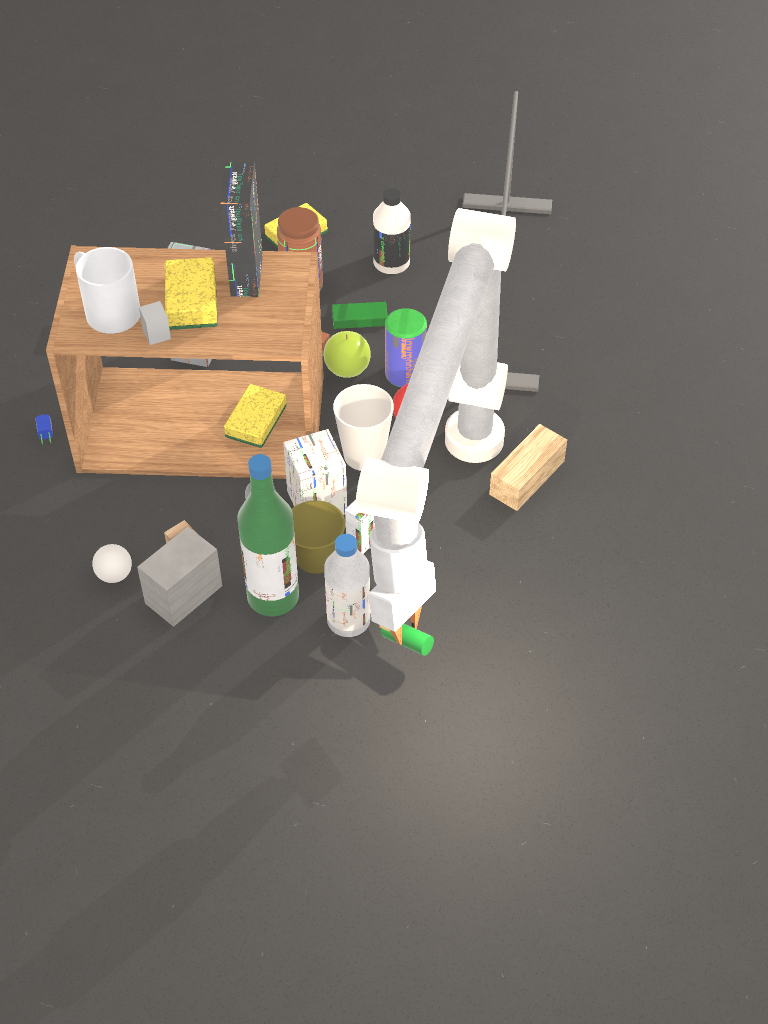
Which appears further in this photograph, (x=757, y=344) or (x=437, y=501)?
(x=757, y=344)

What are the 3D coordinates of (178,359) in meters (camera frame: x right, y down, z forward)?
(-0.339, -0.252, 2.533)

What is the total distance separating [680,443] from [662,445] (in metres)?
0.029

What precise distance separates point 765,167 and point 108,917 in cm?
180.1

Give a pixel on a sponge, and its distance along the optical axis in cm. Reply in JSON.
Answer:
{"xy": [255, 416], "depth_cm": 241.4}

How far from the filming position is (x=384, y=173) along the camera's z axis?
2.832 m

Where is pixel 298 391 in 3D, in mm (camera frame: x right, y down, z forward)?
(-138, -195, 2484)

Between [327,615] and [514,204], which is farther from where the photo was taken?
[514,204]

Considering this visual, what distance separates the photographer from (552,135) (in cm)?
289.9

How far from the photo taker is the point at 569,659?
2178 millimetres

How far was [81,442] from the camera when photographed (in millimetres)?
2377

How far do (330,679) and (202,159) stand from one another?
1164mm

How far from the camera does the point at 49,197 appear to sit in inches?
109.95

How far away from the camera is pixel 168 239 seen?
2.722 meters

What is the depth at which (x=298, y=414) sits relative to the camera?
2.453 m

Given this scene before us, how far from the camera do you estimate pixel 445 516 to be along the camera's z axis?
2.337 m

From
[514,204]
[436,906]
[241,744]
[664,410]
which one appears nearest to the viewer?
[436,906]

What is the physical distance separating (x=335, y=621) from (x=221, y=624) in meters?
0.169
